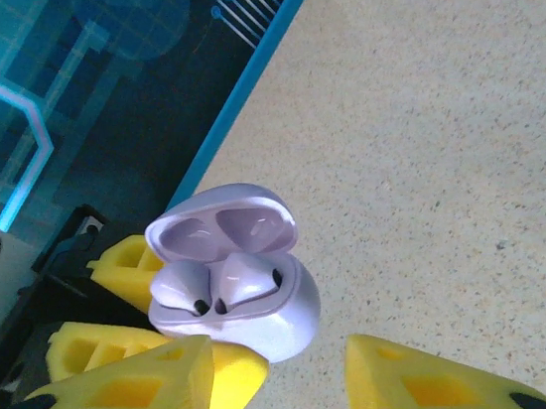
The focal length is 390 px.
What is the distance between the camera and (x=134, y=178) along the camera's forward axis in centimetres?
66.6

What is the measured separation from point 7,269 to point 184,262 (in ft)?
0.282

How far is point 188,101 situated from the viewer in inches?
26.91

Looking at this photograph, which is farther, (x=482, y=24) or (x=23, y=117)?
(x=23, y=117)

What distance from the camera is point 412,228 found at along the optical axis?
0.346 metres

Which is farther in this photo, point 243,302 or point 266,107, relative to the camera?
point 266,107

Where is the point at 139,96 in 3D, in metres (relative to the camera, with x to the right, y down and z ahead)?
(-0.218, -0.176, 0.635)

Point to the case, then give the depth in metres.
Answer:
[276,320], 0.095 metres

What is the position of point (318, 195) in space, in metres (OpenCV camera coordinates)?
(0.051, -0.011, 0.444)

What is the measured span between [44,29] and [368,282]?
548 mm

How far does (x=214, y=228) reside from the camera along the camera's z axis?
4.29 inches

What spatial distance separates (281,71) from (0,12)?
1.275 feet

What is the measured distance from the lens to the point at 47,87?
561mm

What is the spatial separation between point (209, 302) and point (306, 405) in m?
0.290

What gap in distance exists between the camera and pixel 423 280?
0.319 meters

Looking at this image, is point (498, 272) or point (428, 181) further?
point (428, 181)

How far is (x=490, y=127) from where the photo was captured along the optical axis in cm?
33.3

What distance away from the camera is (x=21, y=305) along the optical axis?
0.437 ft
